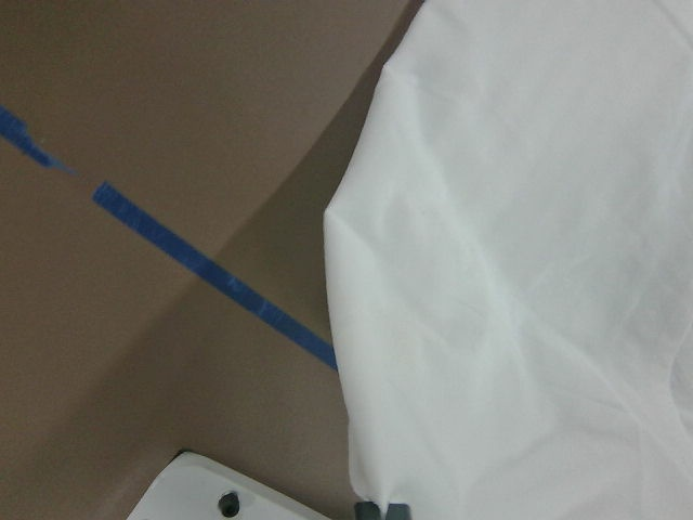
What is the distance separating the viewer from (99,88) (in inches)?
8.75

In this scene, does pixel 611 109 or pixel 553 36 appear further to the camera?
pixel 611 109

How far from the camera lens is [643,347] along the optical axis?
0.35m

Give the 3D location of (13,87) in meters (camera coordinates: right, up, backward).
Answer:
(-0.141, 0.074, -0.211)

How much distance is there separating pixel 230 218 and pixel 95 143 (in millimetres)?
68

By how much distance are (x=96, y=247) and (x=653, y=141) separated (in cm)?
33.6

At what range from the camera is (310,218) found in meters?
0.27

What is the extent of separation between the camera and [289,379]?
0.914 feet

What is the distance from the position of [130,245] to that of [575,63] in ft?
0.88

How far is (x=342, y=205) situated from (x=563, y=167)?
5.64 inches

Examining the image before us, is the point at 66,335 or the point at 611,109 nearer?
the point at 66,335

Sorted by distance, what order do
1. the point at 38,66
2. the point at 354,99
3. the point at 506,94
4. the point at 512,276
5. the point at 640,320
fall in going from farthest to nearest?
the point at 640,320
the point at 512,276
the point at 506,94
the point at 354,99
the point at 38,66

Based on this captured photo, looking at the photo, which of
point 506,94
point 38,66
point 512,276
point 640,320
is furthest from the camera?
point 640,320

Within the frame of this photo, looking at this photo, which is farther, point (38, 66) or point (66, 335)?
point (66, 335)

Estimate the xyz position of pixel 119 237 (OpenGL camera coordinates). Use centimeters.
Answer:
(-10.7, 1.2, -23.7)

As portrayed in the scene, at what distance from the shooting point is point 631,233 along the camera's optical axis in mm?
333

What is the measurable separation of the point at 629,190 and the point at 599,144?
0.131ft

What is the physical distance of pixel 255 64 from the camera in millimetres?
242

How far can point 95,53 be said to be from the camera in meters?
0.22

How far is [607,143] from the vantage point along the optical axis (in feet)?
1.03

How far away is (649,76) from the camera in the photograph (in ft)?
1.03

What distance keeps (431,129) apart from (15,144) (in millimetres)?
199

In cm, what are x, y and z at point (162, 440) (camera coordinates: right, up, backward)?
(-9.6, -9.2, -26.1)
